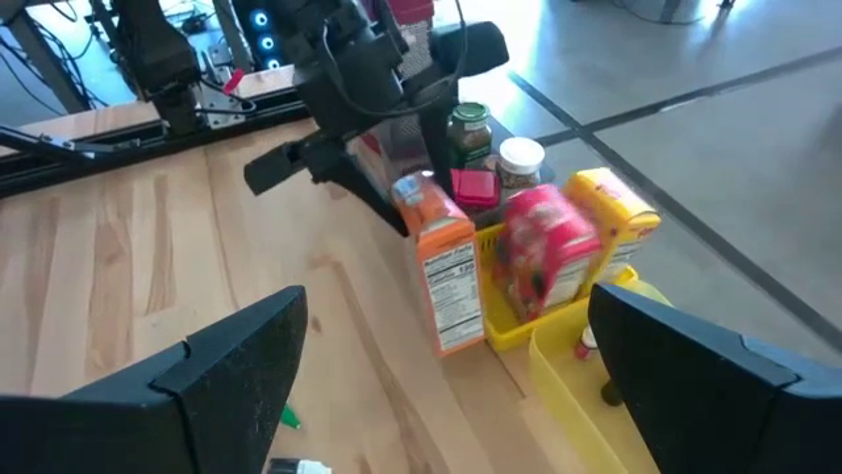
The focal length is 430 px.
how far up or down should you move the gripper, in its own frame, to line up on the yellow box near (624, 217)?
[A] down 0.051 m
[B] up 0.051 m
A
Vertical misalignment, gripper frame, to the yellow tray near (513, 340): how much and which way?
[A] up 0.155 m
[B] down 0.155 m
B
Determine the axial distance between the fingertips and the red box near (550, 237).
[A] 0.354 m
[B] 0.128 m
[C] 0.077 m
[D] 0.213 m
D
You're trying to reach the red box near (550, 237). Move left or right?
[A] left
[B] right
B
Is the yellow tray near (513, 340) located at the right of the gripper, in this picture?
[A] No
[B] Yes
B
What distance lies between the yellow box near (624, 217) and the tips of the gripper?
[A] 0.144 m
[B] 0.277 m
B
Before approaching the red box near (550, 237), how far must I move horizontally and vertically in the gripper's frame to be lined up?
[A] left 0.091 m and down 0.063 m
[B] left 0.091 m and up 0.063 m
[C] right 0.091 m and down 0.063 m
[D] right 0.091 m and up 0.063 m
C
